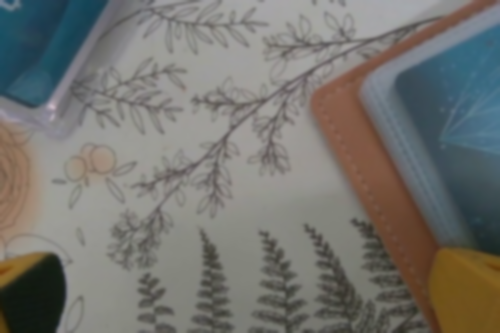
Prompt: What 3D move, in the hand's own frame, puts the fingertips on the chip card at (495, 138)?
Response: right by 5.7 centimeters; up by 3.2 centimeters; forward by 0.8 centimeters

